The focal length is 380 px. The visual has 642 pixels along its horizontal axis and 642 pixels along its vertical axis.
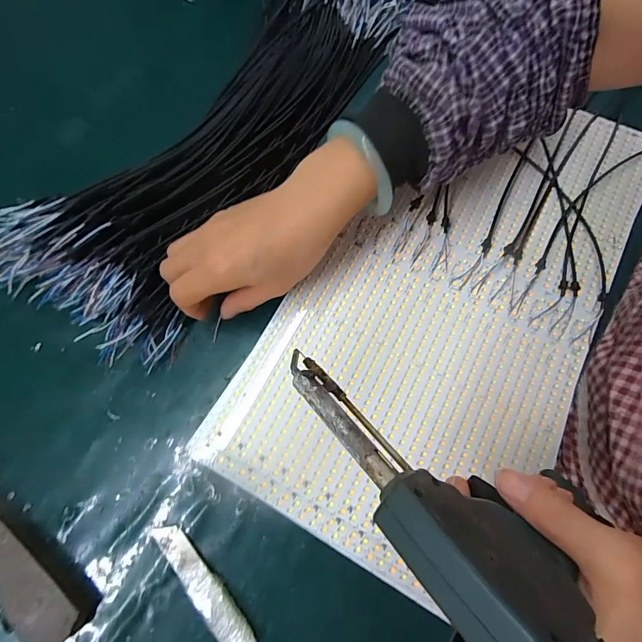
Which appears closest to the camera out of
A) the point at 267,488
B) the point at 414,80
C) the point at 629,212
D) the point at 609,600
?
the point at 609,600

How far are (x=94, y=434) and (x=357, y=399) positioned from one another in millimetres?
212

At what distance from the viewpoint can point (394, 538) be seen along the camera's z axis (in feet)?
0.530

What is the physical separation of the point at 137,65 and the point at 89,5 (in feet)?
0.334

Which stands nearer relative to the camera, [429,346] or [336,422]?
[336,422]

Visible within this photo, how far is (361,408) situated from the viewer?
283 millimetres

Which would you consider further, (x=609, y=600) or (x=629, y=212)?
(x=629, y=212)

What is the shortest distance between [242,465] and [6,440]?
0.196 m

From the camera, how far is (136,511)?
300 mm

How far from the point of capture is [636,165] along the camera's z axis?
33.2 cm

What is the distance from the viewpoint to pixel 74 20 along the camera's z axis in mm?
680

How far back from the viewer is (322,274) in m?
0.315

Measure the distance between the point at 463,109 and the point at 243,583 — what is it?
0.356m

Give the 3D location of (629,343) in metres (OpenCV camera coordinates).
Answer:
(0.247, 0.018, 0.281)

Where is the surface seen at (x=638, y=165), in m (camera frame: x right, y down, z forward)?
(0.301, -0.146, 0.332)

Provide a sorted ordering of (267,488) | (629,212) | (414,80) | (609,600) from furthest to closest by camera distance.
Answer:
(629,212) → (267,488) → (414,80) → (609,600)

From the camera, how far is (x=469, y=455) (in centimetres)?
27.2

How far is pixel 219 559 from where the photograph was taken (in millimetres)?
286

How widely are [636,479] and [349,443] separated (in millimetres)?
188

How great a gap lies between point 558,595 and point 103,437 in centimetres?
31.9

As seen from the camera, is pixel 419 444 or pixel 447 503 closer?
pixel 447 503

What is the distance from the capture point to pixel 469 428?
278 mm

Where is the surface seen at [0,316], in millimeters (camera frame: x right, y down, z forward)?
(-267, -3, 338)
